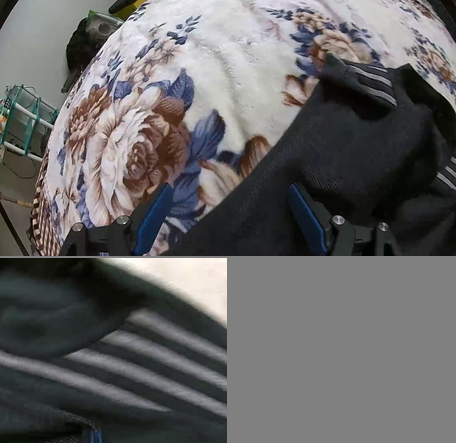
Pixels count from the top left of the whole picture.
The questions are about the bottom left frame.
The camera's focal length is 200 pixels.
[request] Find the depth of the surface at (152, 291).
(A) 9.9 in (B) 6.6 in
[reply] (B)
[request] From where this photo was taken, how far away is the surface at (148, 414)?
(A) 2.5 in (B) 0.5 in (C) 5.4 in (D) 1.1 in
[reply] (C)
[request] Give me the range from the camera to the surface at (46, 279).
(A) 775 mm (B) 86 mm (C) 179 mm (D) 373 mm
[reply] (C)
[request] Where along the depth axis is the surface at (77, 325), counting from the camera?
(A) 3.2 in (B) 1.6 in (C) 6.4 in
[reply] (C)
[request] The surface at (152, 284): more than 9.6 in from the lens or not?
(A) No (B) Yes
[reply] (A)
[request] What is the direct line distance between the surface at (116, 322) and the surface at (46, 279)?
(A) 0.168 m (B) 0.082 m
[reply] (B)
